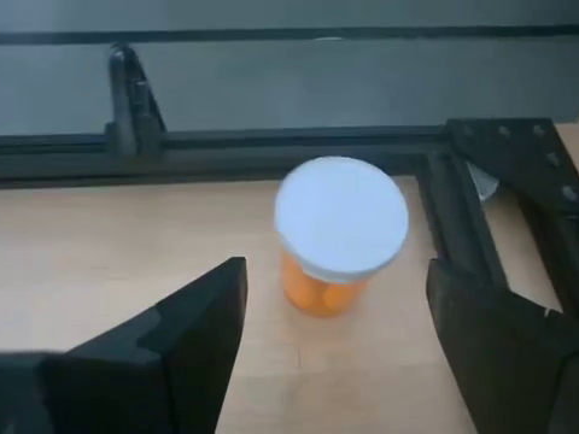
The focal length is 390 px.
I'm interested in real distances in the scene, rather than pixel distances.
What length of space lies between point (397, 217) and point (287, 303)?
7.4 centimetres

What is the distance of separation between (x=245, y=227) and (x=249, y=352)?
6.2cm

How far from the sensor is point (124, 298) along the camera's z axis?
0.18 metres

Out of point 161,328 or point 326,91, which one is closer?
point 161,328

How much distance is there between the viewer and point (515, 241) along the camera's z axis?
0.660 ft

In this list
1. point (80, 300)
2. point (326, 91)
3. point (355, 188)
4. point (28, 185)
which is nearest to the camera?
point (355, 188)

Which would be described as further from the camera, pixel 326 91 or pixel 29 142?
pixel 326 91

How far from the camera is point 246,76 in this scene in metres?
1.47

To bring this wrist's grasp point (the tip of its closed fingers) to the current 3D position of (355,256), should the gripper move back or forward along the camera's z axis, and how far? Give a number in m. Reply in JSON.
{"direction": "forward", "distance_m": 0.020}

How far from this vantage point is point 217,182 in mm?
215

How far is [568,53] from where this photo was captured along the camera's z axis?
1.64 meters

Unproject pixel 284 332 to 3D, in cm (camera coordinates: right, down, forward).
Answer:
(-0.2, 5.2, 17.7)

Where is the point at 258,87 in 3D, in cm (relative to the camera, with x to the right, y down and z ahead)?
(-11.2, -47.8, 144.3)

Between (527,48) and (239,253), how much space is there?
76.35 inches

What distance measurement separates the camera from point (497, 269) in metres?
0.17

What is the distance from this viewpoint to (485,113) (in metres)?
1.43

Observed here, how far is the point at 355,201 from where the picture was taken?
0.449 feet

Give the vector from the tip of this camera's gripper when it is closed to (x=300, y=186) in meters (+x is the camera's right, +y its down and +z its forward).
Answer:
(-0.010, -0.029, 0.030)

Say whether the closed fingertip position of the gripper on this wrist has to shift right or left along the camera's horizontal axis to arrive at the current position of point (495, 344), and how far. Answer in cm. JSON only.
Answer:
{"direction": "right", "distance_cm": 2.6}

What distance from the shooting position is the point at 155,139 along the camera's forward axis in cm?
19.8

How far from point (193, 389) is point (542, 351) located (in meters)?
0.06

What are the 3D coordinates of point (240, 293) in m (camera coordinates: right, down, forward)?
(-0.012, 0.019, 0.097)

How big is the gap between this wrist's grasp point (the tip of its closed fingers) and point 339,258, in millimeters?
20

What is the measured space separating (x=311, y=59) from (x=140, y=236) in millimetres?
1485

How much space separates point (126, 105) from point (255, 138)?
6.6 cm

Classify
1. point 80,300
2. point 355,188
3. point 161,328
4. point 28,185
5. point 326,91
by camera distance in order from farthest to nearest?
1. point 326,91
2. point 28,185
3. point 80,300
4. point 355,188
5. point 161,328
